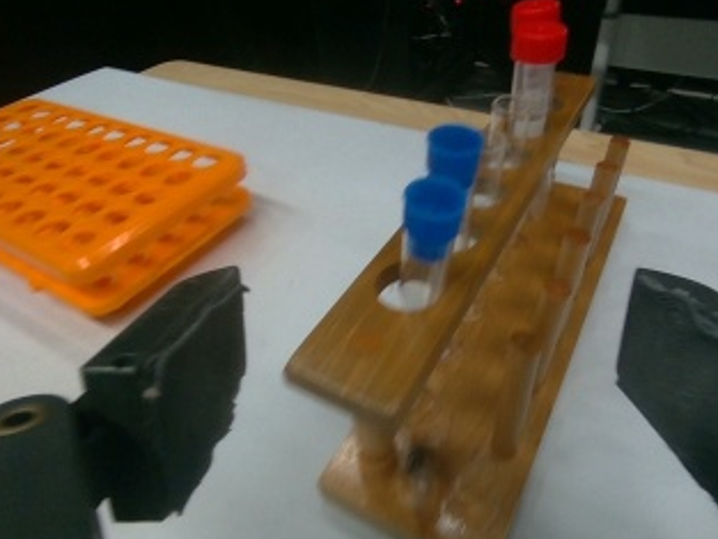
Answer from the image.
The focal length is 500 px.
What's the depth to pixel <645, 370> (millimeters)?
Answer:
82
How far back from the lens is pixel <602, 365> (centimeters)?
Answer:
22.6
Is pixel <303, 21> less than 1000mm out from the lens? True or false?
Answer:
false
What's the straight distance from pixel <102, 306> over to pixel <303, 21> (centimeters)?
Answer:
148.4
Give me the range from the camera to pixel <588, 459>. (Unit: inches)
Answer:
7.6
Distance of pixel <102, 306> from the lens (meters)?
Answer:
0.262
